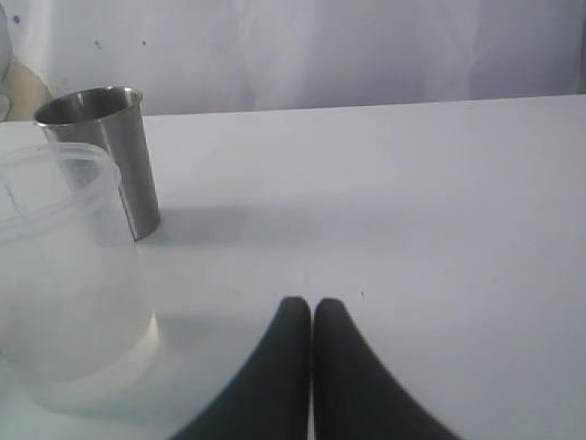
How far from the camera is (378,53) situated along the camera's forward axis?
0.709 m

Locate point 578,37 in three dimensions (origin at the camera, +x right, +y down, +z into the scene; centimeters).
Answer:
(35.3, -22.6, 66.9)

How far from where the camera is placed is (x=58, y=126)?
0.410m

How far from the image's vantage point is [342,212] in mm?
486

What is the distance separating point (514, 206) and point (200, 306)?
274 mm

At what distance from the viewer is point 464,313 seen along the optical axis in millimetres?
355

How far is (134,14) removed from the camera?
73.0 cm

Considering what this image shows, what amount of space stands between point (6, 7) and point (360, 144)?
532mm

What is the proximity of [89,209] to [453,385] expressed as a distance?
0.702 feet

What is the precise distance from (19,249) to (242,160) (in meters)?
0.383

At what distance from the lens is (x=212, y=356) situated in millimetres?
347

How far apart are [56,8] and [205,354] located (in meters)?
0.603

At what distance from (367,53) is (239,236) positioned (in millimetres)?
363

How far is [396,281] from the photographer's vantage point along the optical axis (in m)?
0.391

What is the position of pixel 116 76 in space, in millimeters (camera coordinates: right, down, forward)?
(-251, -204, 781)

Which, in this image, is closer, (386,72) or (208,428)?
(208,428)

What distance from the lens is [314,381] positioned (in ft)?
0.327

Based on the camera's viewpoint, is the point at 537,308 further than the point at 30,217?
Yes

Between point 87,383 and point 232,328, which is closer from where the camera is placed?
point 87,383

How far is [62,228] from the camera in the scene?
250mm

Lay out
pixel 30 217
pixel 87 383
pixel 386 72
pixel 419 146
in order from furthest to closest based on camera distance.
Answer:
pixel 386 72 > pixel 419 146 > pixel 87 383 > pixel 30 217

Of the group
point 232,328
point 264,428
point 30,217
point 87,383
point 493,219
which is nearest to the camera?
point 264,428

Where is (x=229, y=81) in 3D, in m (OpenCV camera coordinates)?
(-0.088, -0.193, 0.757)
